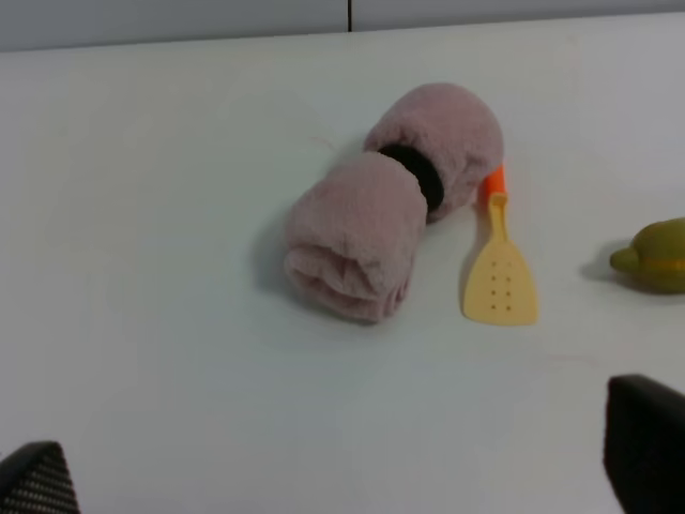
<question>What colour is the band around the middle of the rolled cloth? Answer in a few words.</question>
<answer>It is black.</answer>
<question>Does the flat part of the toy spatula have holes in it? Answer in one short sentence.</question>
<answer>Yes, the spatula has small holes in it.</answer>
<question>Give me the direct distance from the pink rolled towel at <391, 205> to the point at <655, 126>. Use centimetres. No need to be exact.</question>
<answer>29</answer>
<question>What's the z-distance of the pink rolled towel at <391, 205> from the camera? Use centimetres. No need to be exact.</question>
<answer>40</answer>
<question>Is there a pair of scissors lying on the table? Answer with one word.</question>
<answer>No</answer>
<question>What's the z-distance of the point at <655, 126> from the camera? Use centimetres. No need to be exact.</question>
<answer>55</answer>
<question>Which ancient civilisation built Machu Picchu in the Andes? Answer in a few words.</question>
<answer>The Inca civilisation</answer>
